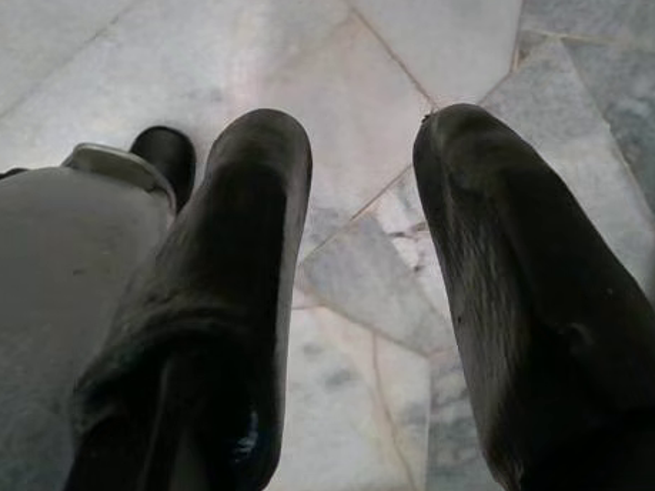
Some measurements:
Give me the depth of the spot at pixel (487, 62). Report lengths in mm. Around 612 mm
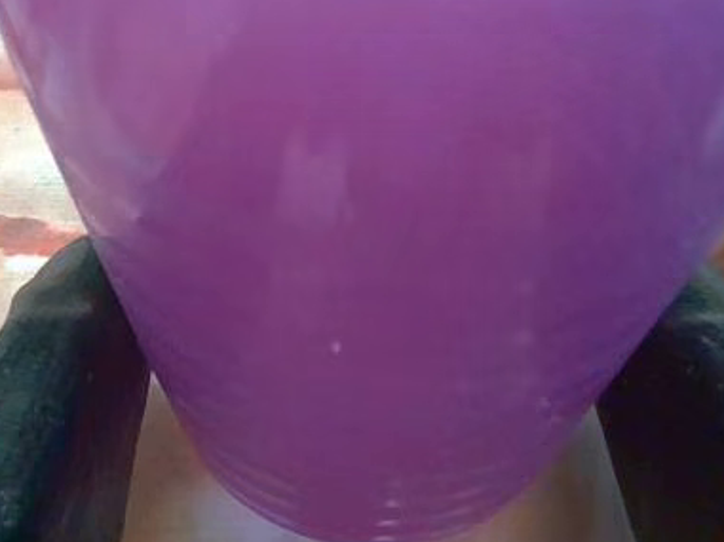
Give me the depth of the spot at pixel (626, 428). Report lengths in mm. Around 87 mm
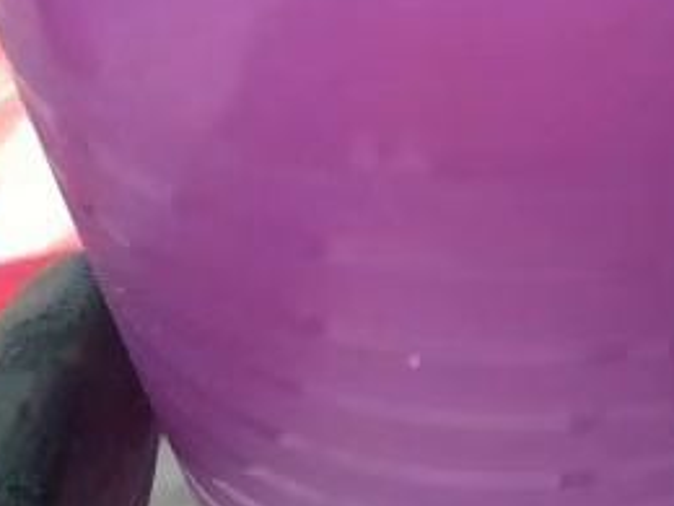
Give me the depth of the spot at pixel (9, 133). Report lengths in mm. Around 273 mm
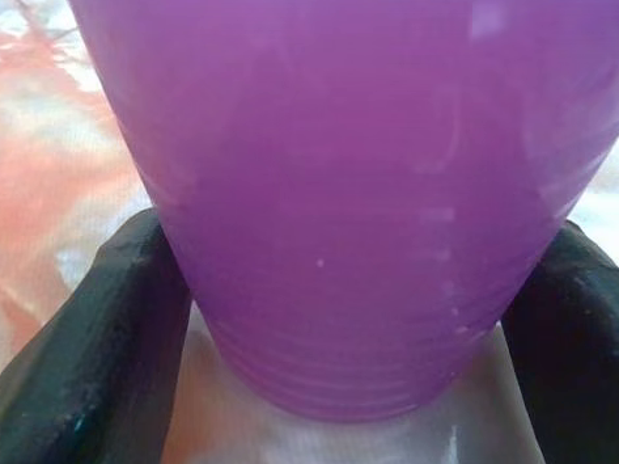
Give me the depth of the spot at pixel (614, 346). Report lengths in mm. Around 61 mm
